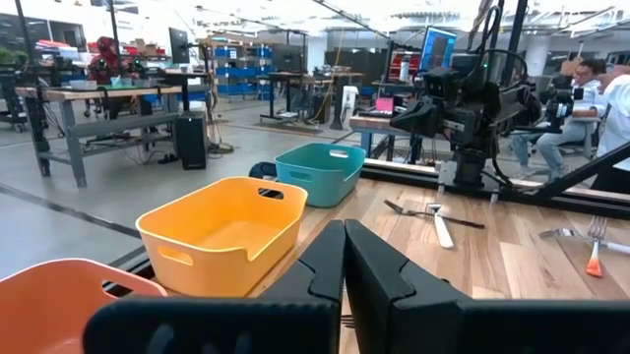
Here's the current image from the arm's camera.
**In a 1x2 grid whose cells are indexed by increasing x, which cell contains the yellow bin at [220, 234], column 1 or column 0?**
column 0

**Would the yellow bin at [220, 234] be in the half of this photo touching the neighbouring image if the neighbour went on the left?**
yes

